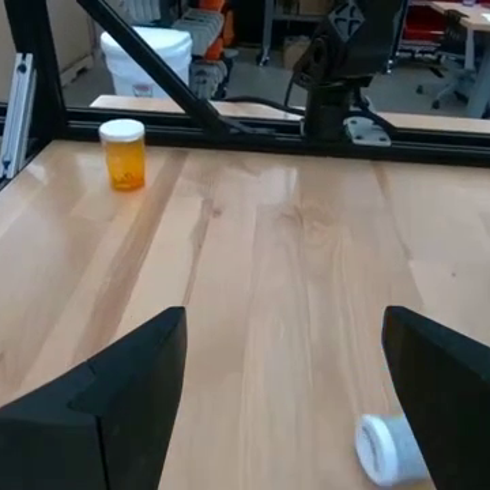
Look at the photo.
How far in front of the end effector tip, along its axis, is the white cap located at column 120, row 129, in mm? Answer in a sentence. Looking down the gripper's axis, the fingertips are behind the white cap located at column 120, row 129 by 370 millimeters.
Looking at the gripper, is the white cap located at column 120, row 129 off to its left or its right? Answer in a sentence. The white cap located at column 120, row 129 is positioned to the gripper's left.
